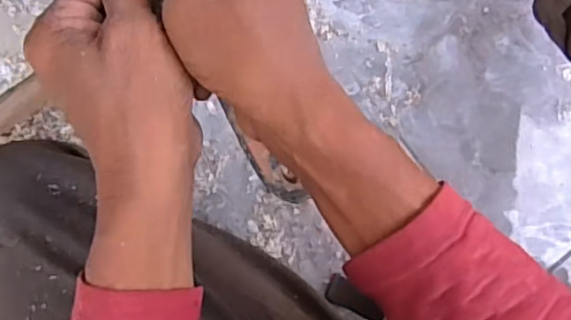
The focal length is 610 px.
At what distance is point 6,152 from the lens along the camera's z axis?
1.419ft

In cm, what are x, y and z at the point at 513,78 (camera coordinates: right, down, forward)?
(22.3, -8.0, 58.8)

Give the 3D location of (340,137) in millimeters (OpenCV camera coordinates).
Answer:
(25, -11, 274)

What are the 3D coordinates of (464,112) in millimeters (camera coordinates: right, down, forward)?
(174, -47, 588)

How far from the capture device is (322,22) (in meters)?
0.580

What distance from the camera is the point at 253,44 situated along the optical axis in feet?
0.895

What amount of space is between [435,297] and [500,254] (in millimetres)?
36

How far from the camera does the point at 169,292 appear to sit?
30.8 cm

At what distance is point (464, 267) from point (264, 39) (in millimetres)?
136

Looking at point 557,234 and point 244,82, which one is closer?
point 244,82

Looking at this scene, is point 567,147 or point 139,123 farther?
point 567,147

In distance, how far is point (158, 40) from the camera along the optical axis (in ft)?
0.935

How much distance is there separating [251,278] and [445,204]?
27.0 centimetres

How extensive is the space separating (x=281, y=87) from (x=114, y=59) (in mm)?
79

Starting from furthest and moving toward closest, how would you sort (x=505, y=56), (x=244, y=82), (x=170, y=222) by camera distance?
(x=505, y=56) > (x=170, y=222) > (x=244, y=82)

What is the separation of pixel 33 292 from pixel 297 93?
248 millimetres

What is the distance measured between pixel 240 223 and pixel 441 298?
30.5cm

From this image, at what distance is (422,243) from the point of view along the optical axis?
276mm

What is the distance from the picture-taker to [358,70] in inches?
22.86

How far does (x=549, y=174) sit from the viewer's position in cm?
59.2

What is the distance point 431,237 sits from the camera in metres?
0.275

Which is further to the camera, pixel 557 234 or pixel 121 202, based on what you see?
pixel 557 234

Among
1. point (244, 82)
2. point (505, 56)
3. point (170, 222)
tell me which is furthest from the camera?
point (505, 56)
